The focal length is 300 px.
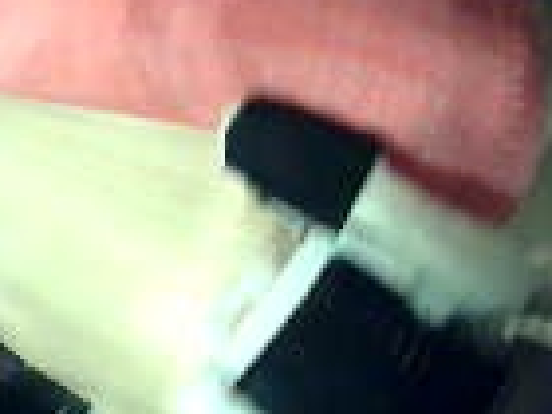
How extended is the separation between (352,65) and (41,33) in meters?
0.086

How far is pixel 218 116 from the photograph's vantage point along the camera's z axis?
0.071 meters

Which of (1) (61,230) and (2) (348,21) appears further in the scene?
(1) (61,230)

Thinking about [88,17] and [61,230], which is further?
[61,230]

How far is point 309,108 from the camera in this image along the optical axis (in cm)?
6.9

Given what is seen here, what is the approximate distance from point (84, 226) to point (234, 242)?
0.195 ft

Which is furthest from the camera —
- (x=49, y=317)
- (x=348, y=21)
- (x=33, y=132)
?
(x=49, y=317)

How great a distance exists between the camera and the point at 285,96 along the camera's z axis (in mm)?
68

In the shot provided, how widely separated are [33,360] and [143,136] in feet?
0.913

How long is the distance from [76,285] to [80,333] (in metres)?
0.048

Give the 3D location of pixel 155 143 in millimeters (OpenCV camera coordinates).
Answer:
(-33, -18, 77)

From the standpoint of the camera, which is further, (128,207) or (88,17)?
(128,207)

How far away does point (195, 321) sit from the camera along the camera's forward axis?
0.374ft

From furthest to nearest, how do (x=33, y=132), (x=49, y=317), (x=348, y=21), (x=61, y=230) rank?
(x=49, y=317)
(x=61, y=230)
(x=33, y=132)
(x=348, y=21)

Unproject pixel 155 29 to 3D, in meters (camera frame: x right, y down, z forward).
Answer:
(-0.026, -0.044, 0.061)

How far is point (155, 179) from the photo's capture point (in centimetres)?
8.3

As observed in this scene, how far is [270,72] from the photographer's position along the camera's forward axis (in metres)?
0.065

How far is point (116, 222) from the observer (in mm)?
94

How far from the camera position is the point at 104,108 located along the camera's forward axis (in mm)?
72

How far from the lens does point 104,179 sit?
0.280ft

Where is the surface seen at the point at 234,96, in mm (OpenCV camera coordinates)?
(-9, -26, 69)

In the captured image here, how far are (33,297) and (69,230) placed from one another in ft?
0.274
